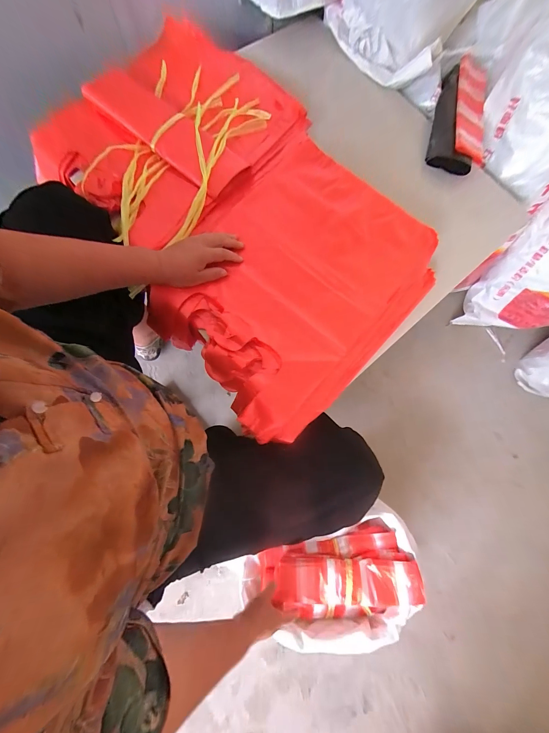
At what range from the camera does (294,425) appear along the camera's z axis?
480 mm

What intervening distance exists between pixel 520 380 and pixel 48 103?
1.62 m

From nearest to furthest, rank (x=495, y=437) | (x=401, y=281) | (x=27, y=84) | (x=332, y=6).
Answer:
(x=401, y=281) < (x=27, y=84) < (x=332, y=6) < (x=495, y=437)

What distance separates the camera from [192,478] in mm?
406

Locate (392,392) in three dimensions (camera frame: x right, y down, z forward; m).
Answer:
(0.411, 0.091, 0.963)

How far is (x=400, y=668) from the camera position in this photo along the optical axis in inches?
29.82

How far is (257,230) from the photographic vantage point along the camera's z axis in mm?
564

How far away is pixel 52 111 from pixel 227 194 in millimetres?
500

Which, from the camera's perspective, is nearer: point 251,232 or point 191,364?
point 251,232

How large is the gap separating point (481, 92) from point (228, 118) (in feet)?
2.13

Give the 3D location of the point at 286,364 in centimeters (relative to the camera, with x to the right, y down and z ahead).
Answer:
(2.2, -0.4, 49.8)

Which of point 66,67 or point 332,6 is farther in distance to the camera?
point 332,6

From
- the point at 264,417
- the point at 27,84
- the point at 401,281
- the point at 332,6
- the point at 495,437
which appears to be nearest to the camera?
the point at 264,417

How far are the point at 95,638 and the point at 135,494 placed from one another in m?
0.09

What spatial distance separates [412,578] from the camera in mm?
601

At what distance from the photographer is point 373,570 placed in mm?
624

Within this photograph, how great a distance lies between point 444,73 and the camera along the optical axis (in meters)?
0.69

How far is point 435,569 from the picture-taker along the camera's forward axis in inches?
34.82

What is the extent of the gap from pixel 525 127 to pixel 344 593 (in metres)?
1.13

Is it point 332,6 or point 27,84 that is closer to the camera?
point 27,84

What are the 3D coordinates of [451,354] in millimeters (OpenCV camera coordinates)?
(678, -46, 1051)

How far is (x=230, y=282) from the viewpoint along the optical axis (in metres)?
0.53

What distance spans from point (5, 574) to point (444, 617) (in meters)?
1.15
